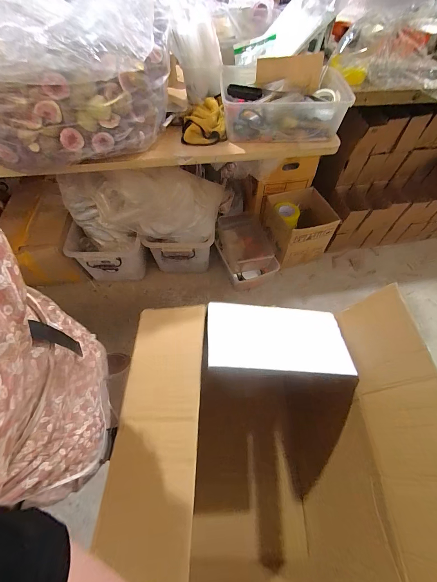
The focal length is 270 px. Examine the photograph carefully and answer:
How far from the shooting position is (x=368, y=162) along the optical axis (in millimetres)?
1118

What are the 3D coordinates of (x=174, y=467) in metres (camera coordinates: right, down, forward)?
(-0.090, 0.353, 0.572)

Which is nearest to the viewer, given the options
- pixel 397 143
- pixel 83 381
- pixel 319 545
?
pixel 83 381

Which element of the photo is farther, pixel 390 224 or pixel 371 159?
pixel 390 224

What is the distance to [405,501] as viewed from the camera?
532mm

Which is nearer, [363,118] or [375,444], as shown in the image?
[375,444]

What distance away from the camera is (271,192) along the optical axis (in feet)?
4.079

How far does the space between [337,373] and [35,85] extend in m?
0.908

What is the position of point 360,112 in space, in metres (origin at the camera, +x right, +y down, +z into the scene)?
(0.472, -0.601, 0.840)

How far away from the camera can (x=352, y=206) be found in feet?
4.443

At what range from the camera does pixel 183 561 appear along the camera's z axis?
46.6 cm

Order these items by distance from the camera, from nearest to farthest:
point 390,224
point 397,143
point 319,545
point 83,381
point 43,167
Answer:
1. point 83,381
2. point 43,167
3. point 319,545
4. point 397,143
5. point 390,224

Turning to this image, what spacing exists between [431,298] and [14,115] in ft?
5.620

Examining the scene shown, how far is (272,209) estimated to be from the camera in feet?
4.105

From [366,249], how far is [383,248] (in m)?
0.091

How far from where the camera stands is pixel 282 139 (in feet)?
2.430

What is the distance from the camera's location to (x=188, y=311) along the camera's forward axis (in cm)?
73.1

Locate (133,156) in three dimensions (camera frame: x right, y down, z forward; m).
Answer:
(-0.242, -0.385, 0.724)

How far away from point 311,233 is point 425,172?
0.637 m

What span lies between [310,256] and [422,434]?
35.76 inches

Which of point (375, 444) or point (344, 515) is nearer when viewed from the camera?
point (375, 444)

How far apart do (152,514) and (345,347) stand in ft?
1.806

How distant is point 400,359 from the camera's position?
604 millimetres
